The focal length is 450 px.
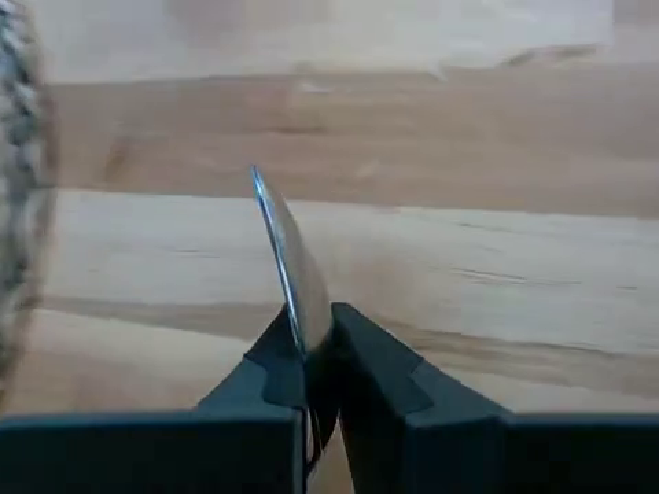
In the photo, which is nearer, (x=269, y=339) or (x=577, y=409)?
(x=269, y=339)

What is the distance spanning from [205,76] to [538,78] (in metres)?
0.102

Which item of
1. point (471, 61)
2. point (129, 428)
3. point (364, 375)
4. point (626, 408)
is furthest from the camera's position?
point (471, 61)

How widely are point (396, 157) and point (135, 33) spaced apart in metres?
0.109

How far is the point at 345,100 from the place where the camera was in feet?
0.445

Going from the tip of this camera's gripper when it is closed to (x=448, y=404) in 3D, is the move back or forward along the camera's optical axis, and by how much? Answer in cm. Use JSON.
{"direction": "back", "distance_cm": 4.8}

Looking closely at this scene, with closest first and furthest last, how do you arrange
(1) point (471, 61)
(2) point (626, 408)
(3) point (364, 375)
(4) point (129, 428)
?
(4) point (129, 428)
(3) point (364, 375)
(2) point (626, 408)
(1) point (471, 61)

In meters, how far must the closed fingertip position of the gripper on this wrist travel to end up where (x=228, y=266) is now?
0.039

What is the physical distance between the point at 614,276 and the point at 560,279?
1.2 cm

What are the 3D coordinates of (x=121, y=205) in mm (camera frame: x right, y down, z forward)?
(-70, -14, 142)

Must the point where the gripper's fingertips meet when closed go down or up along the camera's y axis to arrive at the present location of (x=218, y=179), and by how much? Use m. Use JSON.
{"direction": "up", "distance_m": 0.040}

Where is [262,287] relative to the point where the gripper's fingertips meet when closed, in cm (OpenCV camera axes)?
(-1.9, -0.7, 1.7)

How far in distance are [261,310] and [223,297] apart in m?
0.013

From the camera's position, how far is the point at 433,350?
116 mm

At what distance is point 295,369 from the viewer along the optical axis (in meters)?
0.070

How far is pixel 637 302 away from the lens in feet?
0.362

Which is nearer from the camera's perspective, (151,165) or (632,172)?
(632,172)

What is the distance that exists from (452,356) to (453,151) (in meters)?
0.055

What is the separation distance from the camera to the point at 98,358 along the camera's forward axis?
0.430 ft

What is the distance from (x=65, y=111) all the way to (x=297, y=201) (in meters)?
0.097

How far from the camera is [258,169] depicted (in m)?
0.135

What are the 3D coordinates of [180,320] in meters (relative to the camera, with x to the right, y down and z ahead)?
(-0.045, 0.022, 0.129)

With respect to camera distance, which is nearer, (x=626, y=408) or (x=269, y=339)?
(x=269, y=339)

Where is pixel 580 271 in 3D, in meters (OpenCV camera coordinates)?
(0.061, 0.006, 0.114)

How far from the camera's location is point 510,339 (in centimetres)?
11.3

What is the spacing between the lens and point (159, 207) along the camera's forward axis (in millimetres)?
139

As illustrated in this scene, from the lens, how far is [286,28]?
0.145 m
